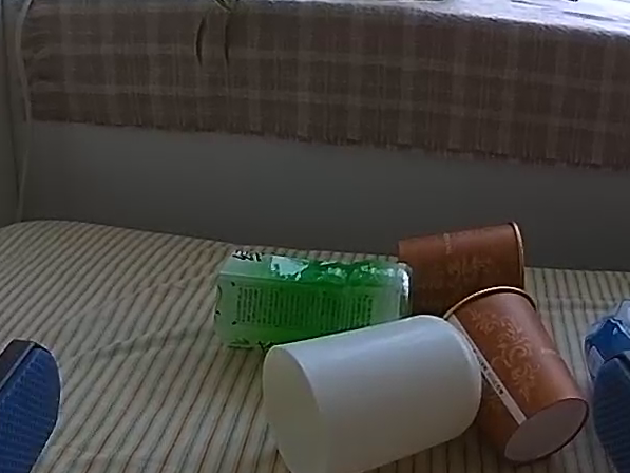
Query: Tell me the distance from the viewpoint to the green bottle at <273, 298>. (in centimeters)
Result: Approximately 38.1 centimeters
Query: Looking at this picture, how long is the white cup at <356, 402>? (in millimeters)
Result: Approximately 109 millimeters
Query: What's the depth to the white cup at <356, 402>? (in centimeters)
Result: Approximately 27.9 centimeters
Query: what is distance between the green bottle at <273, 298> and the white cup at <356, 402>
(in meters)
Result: Approximately 0.115 meters
